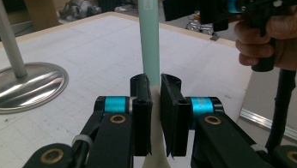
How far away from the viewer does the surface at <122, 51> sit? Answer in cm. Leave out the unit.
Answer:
44.6
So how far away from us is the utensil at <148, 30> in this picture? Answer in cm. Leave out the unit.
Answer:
11.7
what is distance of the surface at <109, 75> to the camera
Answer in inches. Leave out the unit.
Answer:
13.9
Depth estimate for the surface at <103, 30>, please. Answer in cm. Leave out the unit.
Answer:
55.3
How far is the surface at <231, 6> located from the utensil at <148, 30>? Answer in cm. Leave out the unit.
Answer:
12.1
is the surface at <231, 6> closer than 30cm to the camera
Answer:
yes
